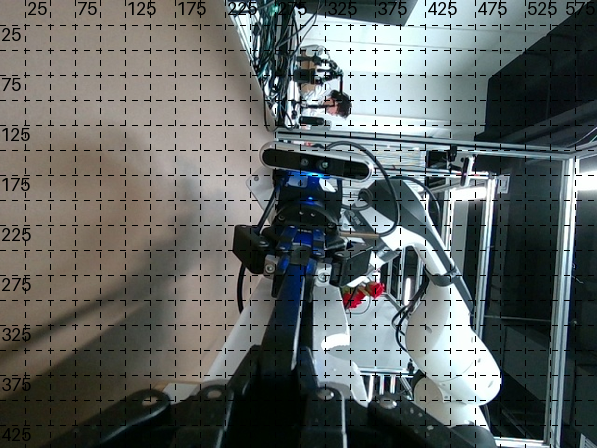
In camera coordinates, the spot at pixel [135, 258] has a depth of 33.2cm.
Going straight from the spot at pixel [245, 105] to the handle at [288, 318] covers 71.4cm.
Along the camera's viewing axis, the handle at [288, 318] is 16.2cm out.
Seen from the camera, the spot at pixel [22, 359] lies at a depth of 20.4cm.
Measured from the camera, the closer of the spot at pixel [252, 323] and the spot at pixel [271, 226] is the spot at pixel [252, 323].
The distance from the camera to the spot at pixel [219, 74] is 57.0cm.
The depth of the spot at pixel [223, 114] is 60.6cm.
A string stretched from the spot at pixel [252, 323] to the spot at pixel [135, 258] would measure 17.5cm.
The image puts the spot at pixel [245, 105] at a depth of 79.5cm.
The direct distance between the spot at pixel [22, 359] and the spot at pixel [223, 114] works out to 48.2cm.
